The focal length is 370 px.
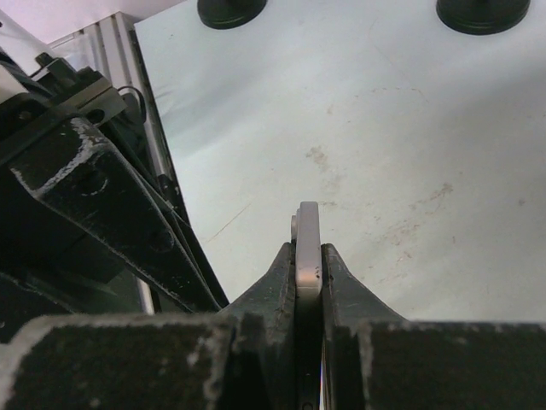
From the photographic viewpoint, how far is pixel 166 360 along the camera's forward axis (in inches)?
1.31

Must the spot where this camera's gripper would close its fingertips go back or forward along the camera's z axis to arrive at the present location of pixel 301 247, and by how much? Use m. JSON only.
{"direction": "back", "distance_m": 0.037}

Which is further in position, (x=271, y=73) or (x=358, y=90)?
(x=271, y=73)

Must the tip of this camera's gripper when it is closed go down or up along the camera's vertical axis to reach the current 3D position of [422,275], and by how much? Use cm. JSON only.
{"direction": "down", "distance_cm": 4.8}

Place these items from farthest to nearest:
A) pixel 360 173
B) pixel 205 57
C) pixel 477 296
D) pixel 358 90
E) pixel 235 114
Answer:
pixel 205 57
pixel 235 114
pixel 358 90
pixel 360 173
pixel 477 296

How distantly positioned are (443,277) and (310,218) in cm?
26.2

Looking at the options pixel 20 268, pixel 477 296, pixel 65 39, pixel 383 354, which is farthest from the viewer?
pixel 65 39

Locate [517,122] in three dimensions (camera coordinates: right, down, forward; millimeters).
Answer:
(266, -90, 372)

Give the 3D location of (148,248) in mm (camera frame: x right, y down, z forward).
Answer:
(-40, 14, 124)

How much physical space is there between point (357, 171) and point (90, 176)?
333mm

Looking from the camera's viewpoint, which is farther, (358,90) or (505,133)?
(358,90)

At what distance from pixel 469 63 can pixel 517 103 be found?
7.9cm

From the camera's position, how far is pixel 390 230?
14.23 inches

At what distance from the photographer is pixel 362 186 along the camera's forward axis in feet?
1.283

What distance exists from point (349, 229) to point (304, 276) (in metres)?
0.281

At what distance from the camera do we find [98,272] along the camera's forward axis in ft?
0.461

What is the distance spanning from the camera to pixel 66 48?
652 mm

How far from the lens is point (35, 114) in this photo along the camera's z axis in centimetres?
10.4

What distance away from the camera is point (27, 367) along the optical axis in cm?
3.4

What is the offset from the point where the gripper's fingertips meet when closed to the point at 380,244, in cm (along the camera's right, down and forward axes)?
(9.2, 2.1, 21.0)

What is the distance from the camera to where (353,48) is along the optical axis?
480 mm

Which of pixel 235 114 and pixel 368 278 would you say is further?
pixel 235 114

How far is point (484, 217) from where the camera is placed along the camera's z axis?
0.340 metres

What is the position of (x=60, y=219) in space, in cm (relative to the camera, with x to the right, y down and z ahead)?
(-6.5, 0.5, 12.0)

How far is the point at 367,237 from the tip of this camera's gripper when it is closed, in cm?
23.2

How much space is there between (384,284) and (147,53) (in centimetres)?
49.9

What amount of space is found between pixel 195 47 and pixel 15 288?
1.742ft
